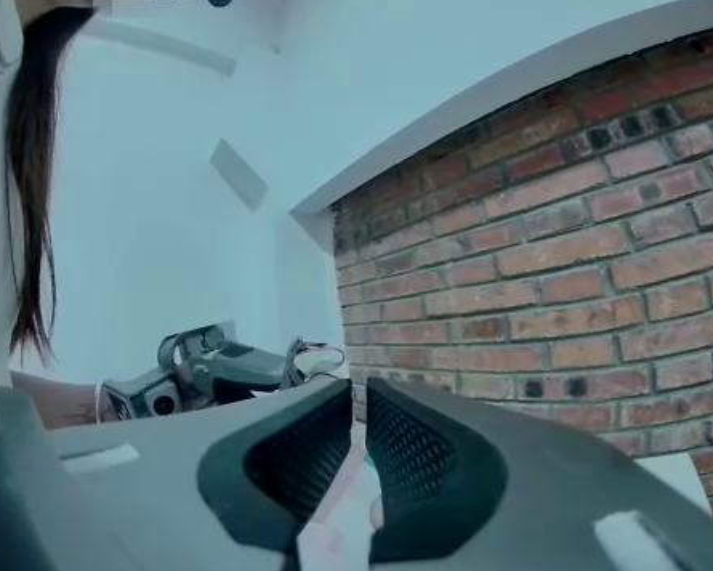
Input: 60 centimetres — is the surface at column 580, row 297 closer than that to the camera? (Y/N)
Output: Y
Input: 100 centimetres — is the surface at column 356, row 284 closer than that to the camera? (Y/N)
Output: Y
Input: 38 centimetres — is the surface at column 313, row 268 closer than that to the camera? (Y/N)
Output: N
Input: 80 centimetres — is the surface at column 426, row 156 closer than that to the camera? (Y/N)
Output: Y
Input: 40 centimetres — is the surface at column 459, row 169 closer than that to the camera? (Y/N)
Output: N
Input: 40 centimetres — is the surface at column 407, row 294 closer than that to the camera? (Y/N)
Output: N
